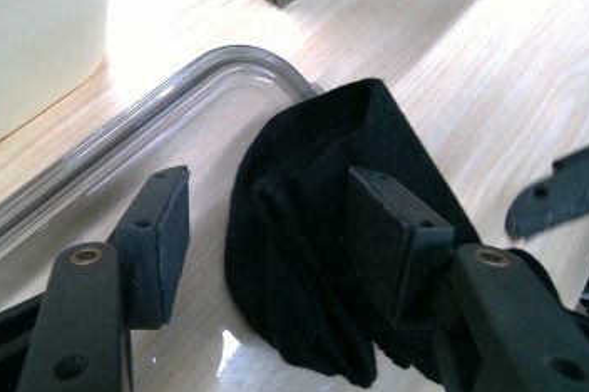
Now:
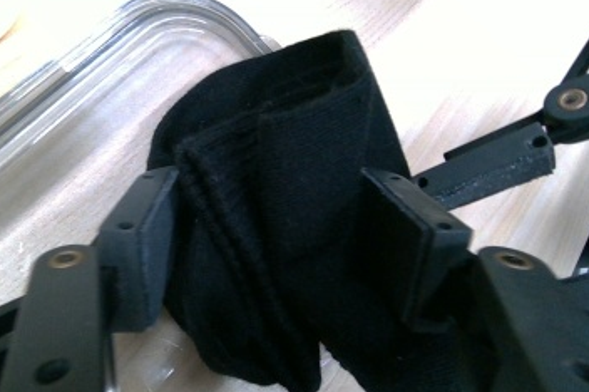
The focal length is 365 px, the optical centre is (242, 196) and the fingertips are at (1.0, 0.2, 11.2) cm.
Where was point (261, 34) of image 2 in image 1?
[310, 81]
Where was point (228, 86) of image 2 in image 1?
[287, 127]
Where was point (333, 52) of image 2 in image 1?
[366, 95]
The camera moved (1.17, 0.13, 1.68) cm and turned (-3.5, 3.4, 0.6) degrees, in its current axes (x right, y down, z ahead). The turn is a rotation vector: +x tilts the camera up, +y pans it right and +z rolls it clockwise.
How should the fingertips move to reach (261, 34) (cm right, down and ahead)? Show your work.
Match in image 1: (310, 81)
Lens distortion: small
Without the rotation = (310, 81) rotated by (3.5, -3.4, -0.6) degrees = (288, 57)
Parallax in x = 288 − 261 = 27 px
Pixels from centre = 288 − 242 = 46 px
Depth = (focal length × move right − pixels from centre × move ahead) ÷ parallax = (365 × 1.17 − 46 × 1.68) ÷ 27 = (427.05 − 77.28) ÷ 27 = 349.77 ÷ 27 = 13.0 cm
Right of the camera = (x − centre x) × depth ÷ focal length = (261 − 242) × 13.0 ÷ 365 = 0.7 cm
Down from the camera = (y − centre y) × depth ÷ focal length = (34 − 196) × 13.0 ÷ 365 = -5.8 cm
Offset = (right, down, depth) − fingertips = (0.7, -5.8, 13.0) − (1.0, 0.2, 11.2) = (-0.3, -6.0, 1.8) cm
Would closing now pinch that exact spot? no
